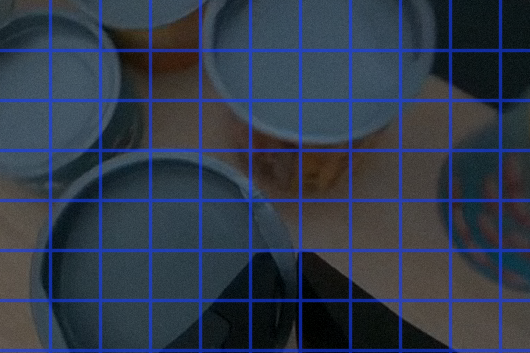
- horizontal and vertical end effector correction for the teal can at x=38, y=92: left 8.4 cm / up 3.4 cm
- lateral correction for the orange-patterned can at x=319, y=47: right
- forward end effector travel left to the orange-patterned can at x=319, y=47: 3.7 cm
